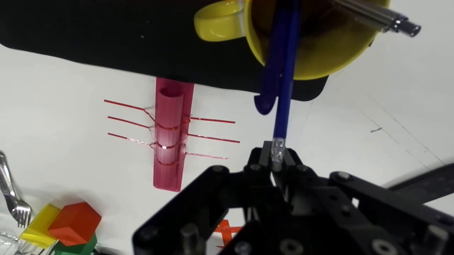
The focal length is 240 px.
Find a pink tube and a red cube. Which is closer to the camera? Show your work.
Pink tube: pixel (169, 138), depth ~ 29.7 cm
Red cube: pixel (76, 221), depth ~ 40.2 cm
Comparison: 29.7 < 40.2
Closer to the camera: pink tube
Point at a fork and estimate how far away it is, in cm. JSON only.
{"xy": [20, 209], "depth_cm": 44.8}
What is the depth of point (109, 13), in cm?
24.1
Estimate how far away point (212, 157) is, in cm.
34.4
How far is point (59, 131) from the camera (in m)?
0.340
